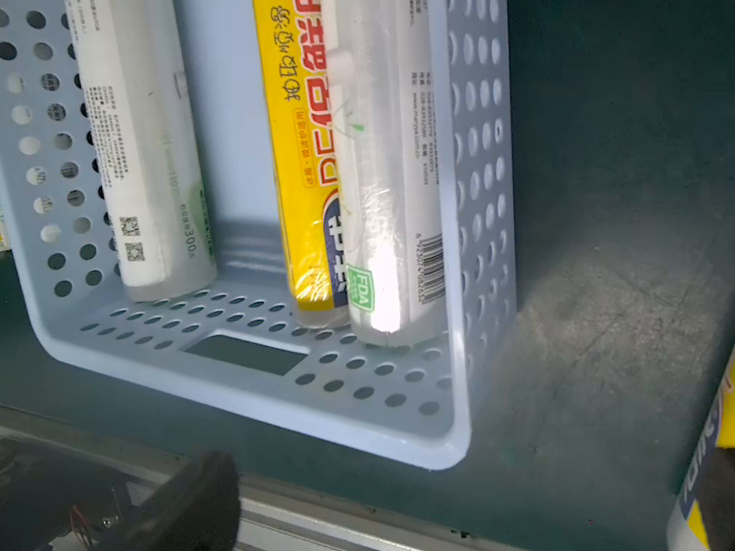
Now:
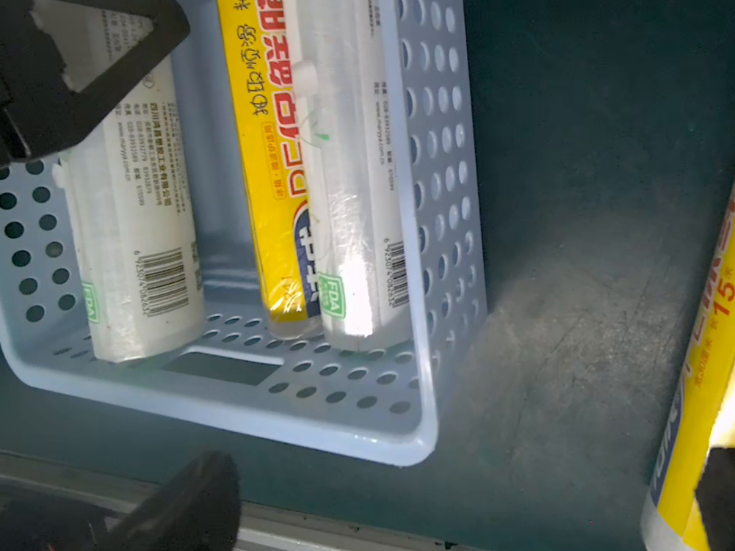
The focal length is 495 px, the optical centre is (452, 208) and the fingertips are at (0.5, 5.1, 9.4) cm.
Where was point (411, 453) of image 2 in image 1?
[441, 457]
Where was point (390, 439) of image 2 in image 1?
[420, 442]
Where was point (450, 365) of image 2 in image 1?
[480, 365]
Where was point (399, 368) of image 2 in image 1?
[427, 366]
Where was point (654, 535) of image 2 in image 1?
[682, 548]
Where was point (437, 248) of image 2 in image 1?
[473, 249]
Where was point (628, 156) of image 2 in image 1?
[674, 159]
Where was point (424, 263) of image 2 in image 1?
[462, 265]
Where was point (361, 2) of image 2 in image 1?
out of view
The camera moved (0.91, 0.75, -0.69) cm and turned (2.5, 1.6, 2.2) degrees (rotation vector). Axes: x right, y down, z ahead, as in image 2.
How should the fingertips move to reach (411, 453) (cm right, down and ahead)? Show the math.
In image 1: (441, 457)
Lens distortion: small
Without the rotation = (441, 457) rotated by (-2.5, -1.6, -2.2) degrees = (437, 485)
Disparity in y = 485 - 453 = 32 px
Pixels from centre = 485 - 208 = 277 px
Depth = (focal length * move down - pixels from centre * move ahead) / disparity = (495 * 0.75 - 277 * (-0.69)) / 32 = (371.25 - (-191.13)) / 32 = 562.38 / 32 = 17.6 cm
Right of the camera ≈ -1.4 cm
Down from the camera ≈ 8.1 cm
Offset = (right, down, depth) - fingertips = (-1.4, 8.1, 17.6) - (0.5, 5.1, 9.4) = (-1.9, 3.0, 8.2) cm
If I closed now, would that point be between the fingertips? no
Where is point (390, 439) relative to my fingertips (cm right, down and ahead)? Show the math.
In image 1: (420, 442)
Lens distortion: small
Without the rotation = (420, 442) rotated by (-2.5, -1.6, -2.2) degrees = (415, 471)
Disparity in y = 471 - 439 = 32 px
Pixels from centre = 471 - 208 = 263 px
Depth = (focal length * move down - pixels from centre * move ahead) / disparity = (495 * 0.75 - 263 * (-0.69)) / 32 = (371.25 - (-181.47)) / 32 = 552.72 / 32 = 17.3 cm
Right of the camera ≈ -2.2 cm
Down from the camera ≈ 7.5 cm
Offset = (right, down, depth) - fingertips = (-2.2, 7.5, 17.3) - (0.5, 5.1, 9.4) = (-2.7, 2.4, 7.9) cm
If I closed now, would that point be between the fingertips? no
